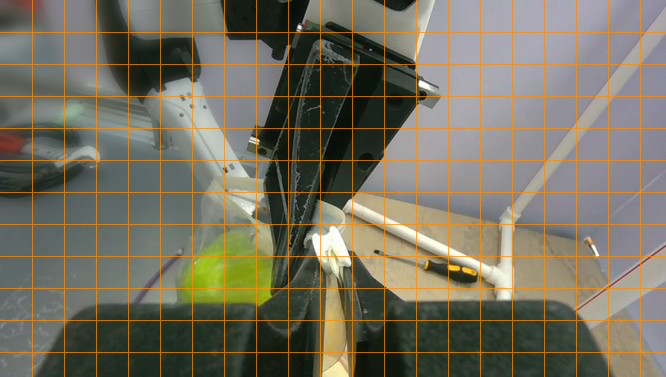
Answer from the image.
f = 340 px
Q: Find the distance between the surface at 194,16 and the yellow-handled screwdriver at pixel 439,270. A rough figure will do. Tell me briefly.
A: Somewhere around 22 in.
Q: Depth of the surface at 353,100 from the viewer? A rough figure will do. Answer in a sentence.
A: I'd estimate 7 in.
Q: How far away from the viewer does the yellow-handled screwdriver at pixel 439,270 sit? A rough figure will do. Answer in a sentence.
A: That's 25 in.
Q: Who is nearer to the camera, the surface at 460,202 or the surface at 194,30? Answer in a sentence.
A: The surface at 194,30 is nearer.
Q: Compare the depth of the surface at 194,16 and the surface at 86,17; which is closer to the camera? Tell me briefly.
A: Going with the surface at 194,16.
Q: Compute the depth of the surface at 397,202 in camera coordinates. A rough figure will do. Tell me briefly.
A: 31 in, roughly.
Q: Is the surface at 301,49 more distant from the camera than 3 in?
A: Yes
